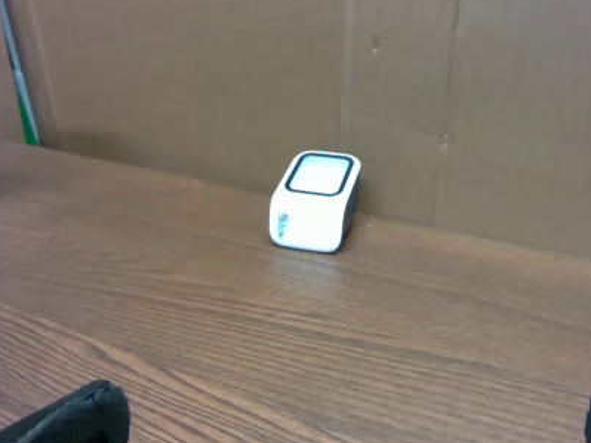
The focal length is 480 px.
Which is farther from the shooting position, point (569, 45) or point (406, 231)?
point (406, 231)

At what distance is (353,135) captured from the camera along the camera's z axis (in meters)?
0.66

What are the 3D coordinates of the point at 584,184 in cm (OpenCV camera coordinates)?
(33.6, -4.4, 52.0)

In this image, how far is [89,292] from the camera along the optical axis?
0.50 meters

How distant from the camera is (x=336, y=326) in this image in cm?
43.4

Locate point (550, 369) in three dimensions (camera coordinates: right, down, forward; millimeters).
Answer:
(209, 122, 367)

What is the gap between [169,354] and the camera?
0.41 metres

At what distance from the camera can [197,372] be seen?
38.6 centimetres

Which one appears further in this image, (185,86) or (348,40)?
(185,86)

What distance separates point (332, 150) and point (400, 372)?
1.252 feet

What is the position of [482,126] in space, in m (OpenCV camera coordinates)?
(0.227, -0.115, 0.560)

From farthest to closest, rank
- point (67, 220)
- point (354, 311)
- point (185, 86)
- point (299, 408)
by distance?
point (185, 86) > point (67, 220) > point (354, 311) > point (299, 408)

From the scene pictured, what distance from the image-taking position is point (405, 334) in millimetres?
419

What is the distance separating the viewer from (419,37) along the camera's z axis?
0.57 meters

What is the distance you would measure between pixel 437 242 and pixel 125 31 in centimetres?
60.5

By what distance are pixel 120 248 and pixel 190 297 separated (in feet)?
0.48

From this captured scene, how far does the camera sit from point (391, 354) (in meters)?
0.39

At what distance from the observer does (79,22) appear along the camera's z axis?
34.22 inches

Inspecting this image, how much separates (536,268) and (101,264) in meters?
0.49

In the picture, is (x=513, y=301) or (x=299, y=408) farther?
(x=513, y=301)

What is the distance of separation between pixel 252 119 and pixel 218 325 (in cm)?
38.9

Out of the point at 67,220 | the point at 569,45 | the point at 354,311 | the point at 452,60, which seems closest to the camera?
the point at 354,311

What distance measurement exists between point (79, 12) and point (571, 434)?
3.026 ft
